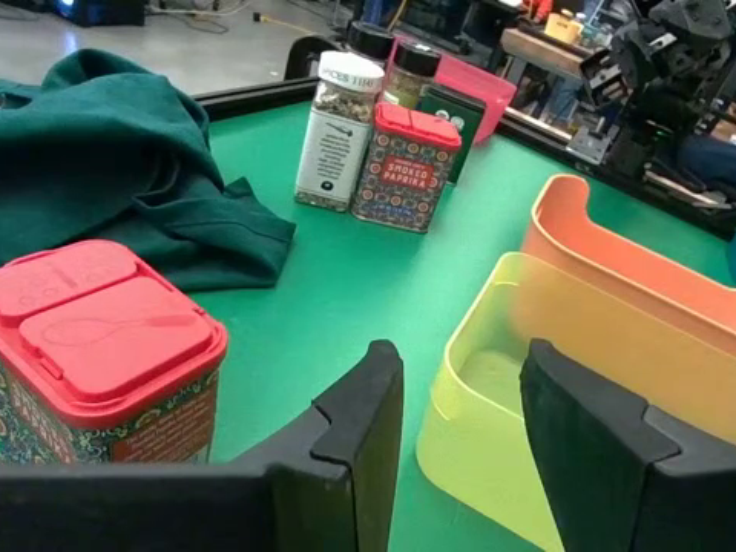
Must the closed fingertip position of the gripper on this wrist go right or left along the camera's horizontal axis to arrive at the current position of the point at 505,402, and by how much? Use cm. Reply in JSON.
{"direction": "right", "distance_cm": 5.6}

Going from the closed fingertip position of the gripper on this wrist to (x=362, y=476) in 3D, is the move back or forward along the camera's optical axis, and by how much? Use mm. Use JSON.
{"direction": "back", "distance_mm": 43}

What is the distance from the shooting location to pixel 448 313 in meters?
0.315

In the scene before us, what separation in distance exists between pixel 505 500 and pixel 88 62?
0.348 metres

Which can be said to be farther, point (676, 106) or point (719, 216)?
point (719, 216)

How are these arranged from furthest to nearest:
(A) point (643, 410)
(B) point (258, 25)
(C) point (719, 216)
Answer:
(B) point (258, 25)
(C) point (719, 216)
(A) point (643, 410)

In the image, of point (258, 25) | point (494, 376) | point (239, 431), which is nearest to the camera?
point (239, 431)

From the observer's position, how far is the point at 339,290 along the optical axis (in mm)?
309

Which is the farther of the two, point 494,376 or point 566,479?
point 494,376

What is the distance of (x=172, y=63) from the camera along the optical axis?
275.6cm

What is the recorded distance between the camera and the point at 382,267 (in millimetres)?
337

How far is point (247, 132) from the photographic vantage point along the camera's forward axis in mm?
478

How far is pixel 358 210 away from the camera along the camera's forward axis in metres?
0.392

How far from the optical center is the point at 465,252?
37.9cm

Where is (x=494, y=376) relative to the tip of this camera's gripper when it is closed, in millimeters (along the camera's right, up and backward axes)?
(53, -38, -173)

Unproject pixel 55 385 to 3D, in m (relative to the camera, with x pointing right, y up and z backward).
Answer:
(-0.077, -0.027, -0.129)

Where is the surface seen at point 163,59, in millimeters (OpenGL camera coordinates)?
(-1086, 1159, -2759)

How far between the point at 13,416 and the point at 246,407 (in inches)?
3.60

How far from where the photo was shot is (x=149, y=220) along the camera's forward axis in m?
0.284

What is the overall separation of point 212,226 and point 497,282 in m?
0.162

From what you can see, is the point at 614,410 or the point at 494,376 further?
the point at 494,376

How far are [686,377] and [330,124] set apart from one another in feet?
0.938

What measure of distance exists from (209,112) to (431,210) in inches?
9.39

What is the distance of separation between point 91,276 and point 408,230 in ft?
0.861

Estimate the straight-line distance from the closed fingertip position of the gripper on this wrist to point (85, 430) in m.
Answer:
0.093

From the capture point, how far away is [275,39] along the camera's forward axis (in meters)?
3.530

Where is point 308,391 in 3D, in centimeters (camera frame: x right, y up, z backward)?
(-2.8, -5.6, -24.2)
